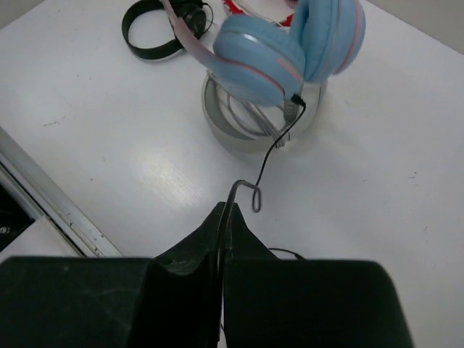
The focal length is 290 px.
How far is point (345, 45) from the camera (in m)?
0.27
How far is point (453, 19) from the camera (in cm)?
52.0
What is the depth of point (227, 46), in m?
0.25
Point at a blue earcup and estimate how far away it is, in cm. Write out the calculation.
Location: (263, 75)
Edges: (213, 46), (302, 76)
Size in pixels = sqrt((302 - 213)^2 + (76 - 46)^2) = 94 px
Real size: about 8.6 cm
Distance = focal length * real size / size in pixels = 290 * 8.6 / 94 = 26.5 cm
